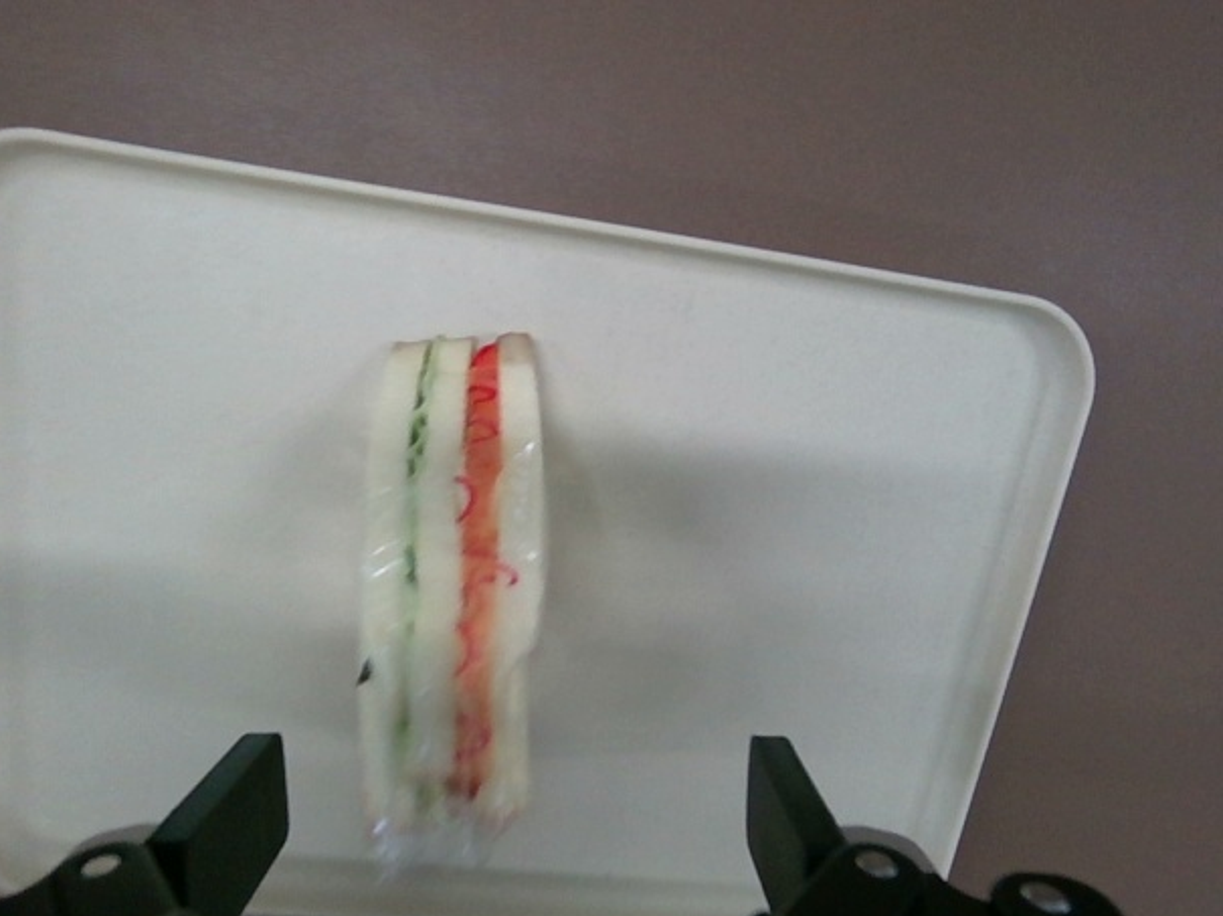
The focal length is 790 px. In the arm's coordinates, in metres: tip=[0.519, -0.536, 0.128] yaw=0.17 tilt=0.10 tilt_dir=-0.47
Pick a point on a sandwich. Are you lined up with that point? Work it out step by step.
Sandwich: at (453, 587)
Going straight down, the gripper lands at: (521, 685)
Error right in the picture ~ -0.015 m
Error up in the picture ~ 0.023 m
Picture right, in the arm's axes = (cos(yaw), sin(yaw)) = (cos(0.17), sin(0.17)) = (0.986, 0.169)
Picture up, in the arm's axes = (-sin(yaw), cos(yaw)) = (-0.169, 0.986)
Move = error right * picture right + error up * picture up = -0.015 * (0.986, 0.169) + 0.023 * (-0.169, 0.986) = (-0.019, 0.020) m
Target = tip + move = (0.519, -0.536) + (-0.019, 0.020) = (0.500, -0.516) m
Length of the move = sqrt((-0.019)**2 + 0.020**2) = 0.028 m
Lined up (within 0.02 m)? 0.028 >= 0.02, so no
